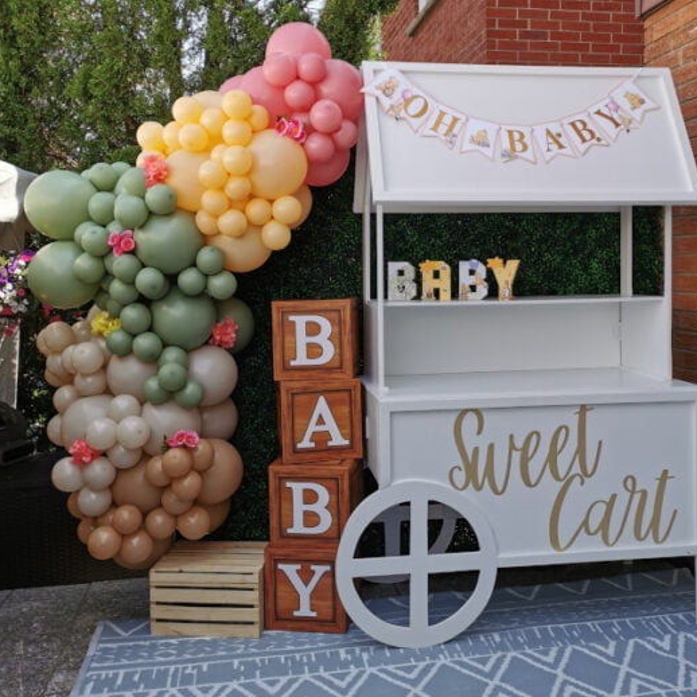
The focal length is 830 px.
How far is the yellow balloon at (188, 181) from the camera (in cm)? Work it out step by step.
Edge pixels: (186, 152), (182, 210)
Actual size ~ 20.8 cm
Apparent size = sqrt((186 - 182)**2 + (210 - 152)**2) = 58 px
Depth = focal length * actual size / apparent size = 830 * 20.8 / 58 = 297.7 cm
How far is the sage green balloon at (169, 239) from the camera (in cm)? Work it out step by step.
Edge pixels: (135, 242), (204, 242)
Actual size ~ 24.9 cm
Apparent size = 204 - 135 = 69 px
Depth = focal length * actual size / apparent size = 830 * 24.9 / 69 = 299.5 cm
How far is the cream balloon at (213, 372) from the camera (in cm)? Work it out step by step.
Edge pixels: (209, 345), (209, 407)
Actual size ~ 23.7 cm
Apparent size = 407 - 345 = 62 px
Depth = focal length * actual size / apparent size = 830 * 23.7 / 62 = 317.3 cm
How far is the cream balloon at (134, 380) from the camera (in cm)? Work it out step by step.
Edge pixels: (110, 357), (154, 375)
Actual size ~ 17.6 cm
Apparent size = sqrt((154 - 110)**2 + (375 - 357)**2) = 48 px
Depth = focal length * actual size / apparent size = 830 * 17.6 / 48 = 304.3 cm
